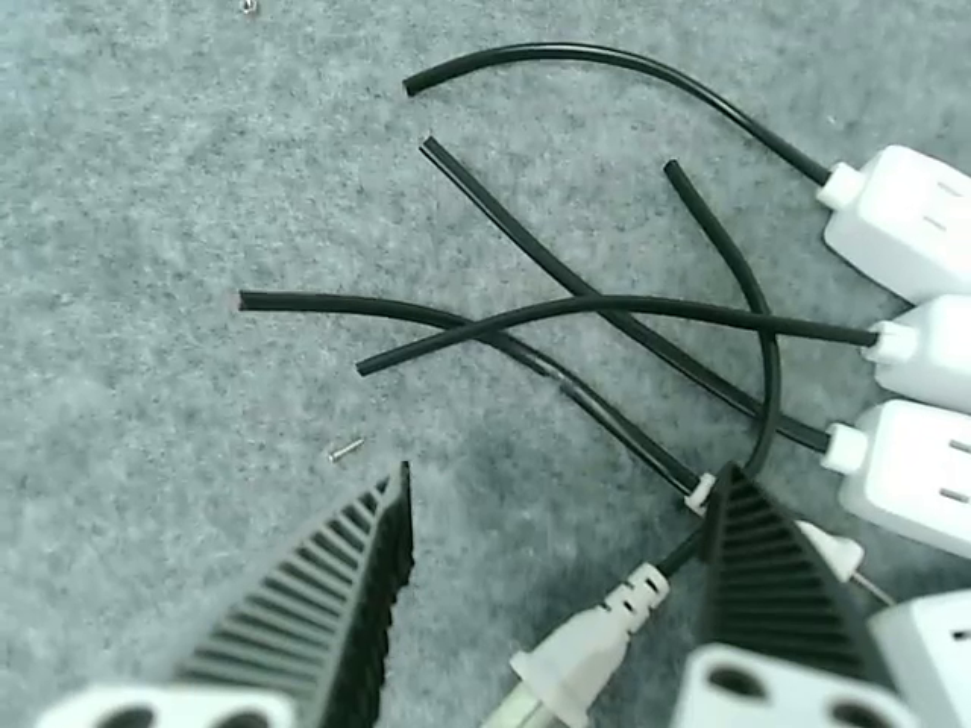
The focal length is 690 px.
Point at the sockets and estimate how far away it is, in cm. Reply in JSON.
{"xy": [911, 222], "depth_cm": 15.3}
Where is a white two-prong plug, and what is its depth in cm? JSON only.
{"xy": [584, 658], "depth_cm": 12.3}
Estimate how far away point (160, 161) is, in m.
0.154
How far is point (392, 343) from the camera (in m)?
0.150
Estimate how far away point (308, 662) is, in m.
0.079
